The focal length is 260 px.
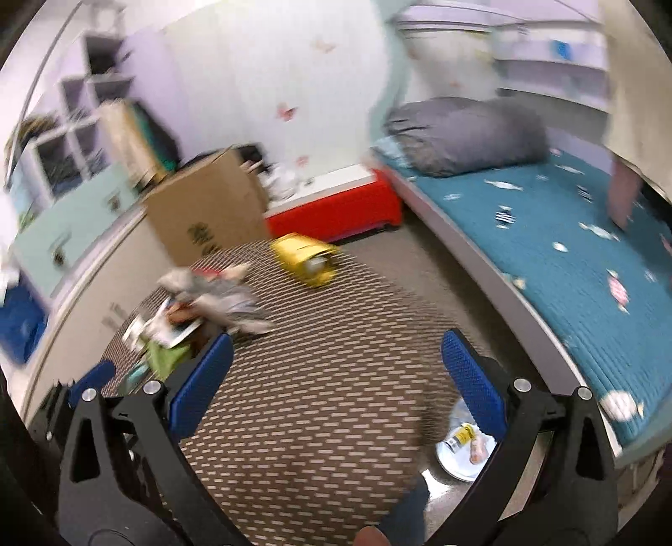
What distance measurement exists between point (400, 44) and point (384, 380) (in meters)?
1.876

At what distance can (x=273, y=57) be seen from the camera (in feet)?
3.981

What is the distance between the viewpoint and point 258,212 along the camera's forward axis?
4.295 feet

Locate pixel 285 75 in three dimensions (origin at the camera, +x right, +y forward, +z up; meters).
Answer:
(-0.330, 1.299, 1.143)

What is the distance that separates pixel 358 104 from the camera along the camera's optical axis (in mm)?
1477

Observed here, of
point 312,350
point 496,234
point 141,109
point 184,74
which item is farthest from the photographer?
point 184,74

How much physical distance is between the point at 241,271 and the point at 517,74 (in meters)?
2.136

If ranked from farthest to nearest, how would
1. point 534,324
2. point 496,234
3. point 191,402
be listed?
point 496,234
point 534,324
point 191,402

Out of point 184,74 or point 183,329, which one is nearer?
point 183,329

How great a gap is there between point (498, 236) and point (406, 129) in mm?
838

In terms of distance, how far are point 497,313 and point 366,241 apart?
92.6cm

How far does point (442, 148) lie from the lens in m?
1.059

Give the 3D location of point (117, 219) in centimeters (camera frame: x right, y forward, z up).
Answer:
(-100.8, 85.0, 18.0)

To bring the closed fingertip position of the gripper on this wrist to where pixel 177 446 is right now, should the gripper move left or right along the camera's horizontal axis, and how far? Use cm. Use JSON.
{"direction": "left", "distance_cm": 4.5}

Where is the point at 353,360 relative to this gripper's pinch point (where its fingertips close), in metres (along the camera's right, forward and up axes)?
(0.014, 0.111, -0.064)

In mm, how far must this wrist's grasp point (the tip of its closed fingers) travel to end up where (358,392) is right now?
120

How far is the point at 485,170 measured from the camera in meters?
1.110

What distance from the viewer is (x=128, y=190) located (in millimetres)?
930

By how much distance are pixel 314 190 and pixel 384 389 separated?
1.420 m

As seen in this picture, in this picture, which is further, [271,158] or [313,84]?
[271,158]

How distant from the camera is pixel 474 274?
807 millimetres

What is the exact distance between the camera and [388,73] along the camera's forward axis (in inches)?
53.63

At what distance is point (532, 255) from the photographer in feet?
2.011

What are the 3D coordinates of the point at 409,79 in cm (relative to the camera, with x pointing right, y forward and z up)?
(47.9, 139.3, 120.9)

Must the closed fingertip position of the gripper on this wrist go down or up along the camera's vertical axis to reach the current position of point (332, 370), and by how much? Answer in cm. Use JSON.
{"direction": "down", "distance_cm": 7.3}

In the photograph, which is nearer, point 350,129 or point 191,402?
point 191,402

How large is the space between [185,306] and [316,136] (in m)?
1.547
